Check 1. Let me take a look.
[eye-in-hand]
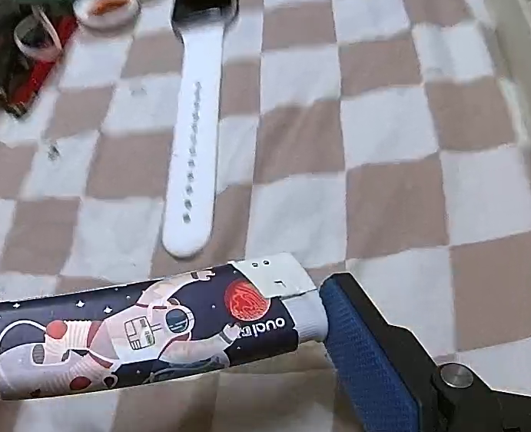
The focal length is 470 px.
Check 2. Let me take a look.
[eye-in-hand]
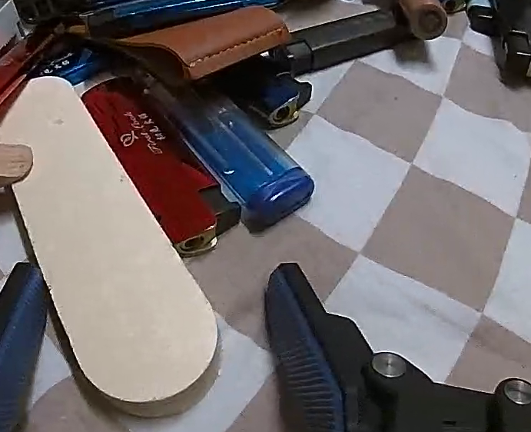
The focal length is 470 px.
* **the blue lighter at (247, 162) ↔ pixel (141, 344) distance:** 0.064 m
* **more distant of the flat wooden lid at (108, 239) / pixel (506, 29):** pixel (506, 29)
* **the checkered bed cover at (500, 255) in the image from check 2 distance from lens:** 0.129 m
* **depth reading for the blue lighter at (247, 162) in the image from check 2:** 0.142 m
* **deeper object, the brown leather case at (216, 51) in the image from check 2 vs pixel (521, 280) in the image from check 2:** the brown leather case at (216, 51) in the image from check 2
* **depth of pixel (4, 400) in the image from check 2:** 0.077 m
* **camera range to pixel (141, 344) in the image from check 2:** 0.101 m
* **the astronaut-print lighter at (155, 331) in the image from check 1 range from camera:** 0.102 m
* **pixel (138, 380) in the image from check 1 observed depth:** 0.099 m
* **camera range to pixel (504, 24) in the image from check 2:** 0.173 m
